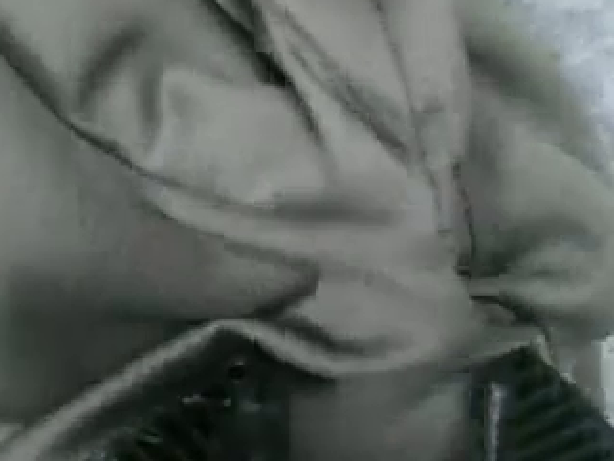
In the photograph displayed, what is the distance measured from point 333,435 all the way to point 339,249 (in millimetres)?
30

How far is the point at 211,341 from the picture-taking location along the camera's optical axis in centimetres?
13.5

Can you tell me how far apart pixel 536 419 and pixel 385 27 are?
58mm

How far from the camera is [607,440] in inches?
4.25

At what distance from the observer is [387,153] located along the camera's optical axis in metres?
0.13

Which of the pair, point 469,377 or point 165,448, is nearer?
point 165,448

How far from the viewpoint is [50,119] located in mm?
130

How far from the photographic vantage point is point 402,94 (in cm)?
12.5

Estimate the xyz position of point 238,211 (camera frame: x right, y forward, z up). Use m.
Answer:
(-0.010, 0.131, 0.003)

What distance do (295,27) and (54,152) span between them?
4.0 centimetres

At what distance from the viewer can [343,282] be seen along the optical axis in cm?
13.4

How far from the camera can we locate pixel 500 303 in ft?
0.44

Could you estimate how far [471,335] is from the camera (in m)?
0.13

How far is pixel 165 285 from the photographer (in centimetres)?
13.4

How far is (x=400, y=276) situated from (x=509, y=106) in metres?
0.03

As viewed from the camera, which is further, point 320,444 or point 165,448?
point 320,444

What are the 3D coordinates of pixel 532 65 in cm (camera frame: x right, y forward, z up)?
(3.3, 12.8, 2.4)

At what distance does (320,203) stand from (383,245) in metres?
0.01

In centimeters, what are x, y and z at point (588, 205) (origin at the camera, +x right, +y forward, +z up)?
(4.1, 12.8, 0.4)

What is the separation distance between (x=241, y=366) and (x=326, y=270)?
0.02 m
